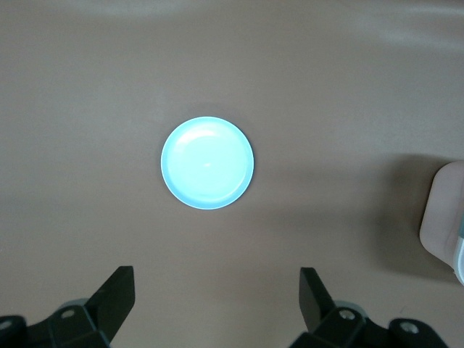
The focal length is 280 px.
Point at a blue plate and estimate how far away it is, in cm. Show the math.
Position in the image: (207, 162)
Edge pixels: (160, 163), (254, 163)
Apparent span = 254 - 160 = 94 px
Real span ≈ 18.9 cm
Distance from the camera = focal length * real span / apparent span = 280 * 18.9 / 94 = 56.3 cm
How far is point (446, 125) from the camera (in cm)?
56.4
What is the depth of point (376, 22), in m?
0.546
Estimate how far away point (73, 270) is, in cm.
61.1
